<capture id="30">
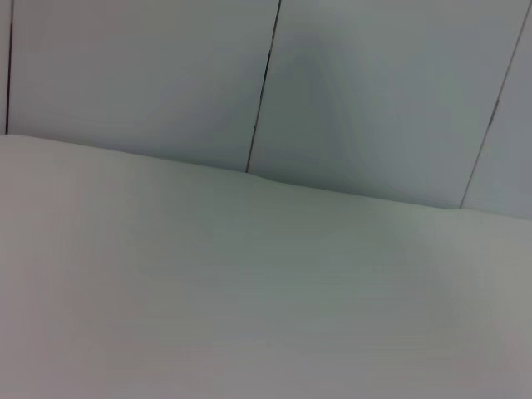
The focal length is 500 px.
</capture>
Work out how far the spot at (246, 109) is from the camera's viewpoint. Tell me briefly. 852 millimeters, roughly.
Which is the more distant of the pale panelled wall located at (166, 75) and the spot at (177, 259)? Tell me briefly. The pale panelled wall located at (166, 75) is further.
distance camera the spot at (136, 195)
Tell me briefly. I'd say 689 millimeters.
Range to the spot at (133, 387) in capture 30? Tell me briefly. The spot at (133, 387) in capture 30 sits about 349 millimeters away.
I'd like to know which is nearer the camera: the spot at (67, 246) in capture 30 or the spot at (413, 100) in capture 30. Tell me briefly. The spot at (67, 246) in capture 30 is closest.
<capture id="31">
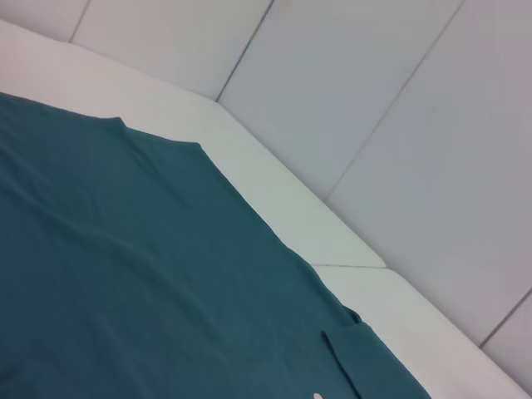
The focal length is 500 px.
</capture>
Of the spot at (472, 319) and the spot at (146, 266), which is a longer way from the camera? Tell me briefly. The farther one is the spot at (472, 319).
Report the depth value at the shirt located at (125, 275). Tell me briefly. The shirt located at (125, 275) sits about 436 millimeters away.
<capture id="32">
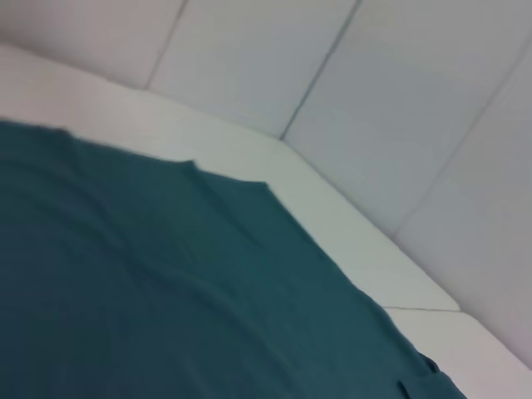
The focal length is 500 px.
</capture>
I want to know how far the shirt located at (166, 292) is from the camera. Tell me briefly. The camera is 446 millimeters from the shirt located at (166, 292).
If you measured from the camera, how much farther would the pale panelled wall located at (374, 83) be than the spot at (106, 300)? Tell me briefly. By about 697 millimeters.
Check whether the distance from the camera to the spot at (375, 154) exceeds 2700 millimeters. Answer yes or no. No.
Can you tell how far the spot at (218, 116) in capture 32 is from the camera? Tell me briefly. I'd say 1110 millimeters.
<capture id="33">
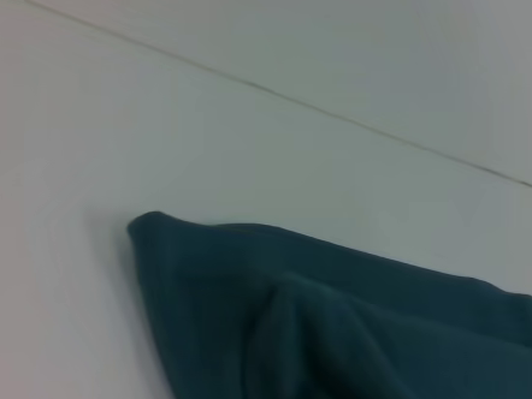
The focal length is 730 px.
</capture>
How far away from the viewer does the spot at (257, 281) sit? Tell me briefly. Estimated at 253 millimeters.
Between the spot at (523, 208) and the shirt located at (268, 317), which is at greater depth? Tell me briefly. The spot at (523, 208) is the farther one.
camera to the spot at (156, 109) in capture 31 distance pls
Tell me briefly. 899 millimeters, roughly.
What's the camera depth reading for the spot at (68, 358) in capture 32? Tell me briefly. About 328 millimeters from the camera.
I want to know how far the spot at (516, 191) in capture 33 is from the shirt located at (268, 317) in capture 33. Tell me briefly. They're about 224 millimeters apart.
